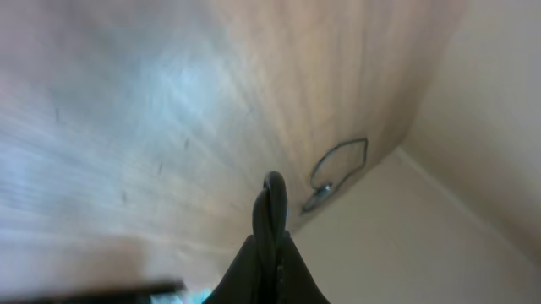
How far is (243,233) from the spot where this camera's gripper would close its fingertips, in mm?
539

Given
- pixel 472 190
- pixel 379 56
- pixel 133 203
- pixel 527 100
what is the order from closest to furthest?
pixel 133 203, pixel 379 56, pixel 527 100, pixel 472 190

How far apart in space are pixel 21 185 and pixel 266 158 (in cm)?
28.0

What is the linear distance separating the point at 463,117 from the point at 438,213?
15.36 inches

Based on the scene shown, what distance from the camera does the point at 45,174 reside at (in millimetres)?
212

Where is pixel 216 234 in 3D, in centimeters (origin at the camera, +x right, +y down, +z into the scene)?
(-10.3, 15.5, 52.0)

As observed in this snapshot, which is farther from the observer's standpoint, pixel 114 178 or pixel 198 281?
pixel 198 281

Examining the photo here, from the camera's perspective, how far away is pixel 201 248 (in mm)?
526

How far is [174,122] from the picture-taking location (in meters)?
0.254

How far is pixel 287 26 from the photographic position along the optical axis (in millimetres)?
253

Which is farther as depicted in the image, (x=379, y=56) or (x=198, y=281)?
(x=198, y=281)

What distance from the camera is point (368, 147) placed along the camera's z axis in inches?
28.35

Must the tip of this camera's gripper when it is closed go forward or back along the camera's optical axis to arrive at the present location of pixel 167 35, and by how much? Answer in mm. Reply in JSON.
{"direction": "forward", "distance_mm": 97}

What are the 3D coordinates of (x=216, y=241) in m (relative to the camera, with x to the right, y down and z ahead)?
(-0.108, 0.176, 0.546)

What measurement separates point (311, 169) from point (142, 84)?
41.8cm

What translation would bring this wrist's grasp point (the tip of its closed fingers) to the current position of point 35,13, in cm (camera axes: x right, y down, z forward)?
(-12.2, -10.7, 4.7)

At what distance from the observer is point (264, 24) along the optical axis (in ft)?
0.768

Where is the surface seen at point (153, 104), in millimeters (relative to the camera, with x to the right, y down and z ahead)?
(-97, -40, 226)

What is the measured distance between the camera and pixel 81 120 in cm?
19.8

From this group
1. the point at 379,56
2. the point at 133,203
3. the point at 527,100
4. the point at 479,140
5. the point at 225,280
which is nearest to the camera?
the point at 225,280

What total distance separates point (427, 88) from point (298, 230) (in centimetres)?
59.2

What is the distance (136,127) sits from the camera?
0.232 m

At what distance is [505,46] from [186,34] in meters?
0.514

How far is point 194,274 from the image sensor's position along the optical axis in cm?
61.2

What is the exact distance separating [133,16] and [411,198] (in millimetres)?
963

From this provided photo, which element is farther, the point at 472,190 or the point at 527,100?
the point at 472,190

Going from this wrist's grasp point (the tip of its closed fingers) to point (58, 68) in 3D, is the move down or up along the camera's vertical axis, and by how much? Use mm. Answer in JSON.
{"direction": "up", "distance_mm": 85}
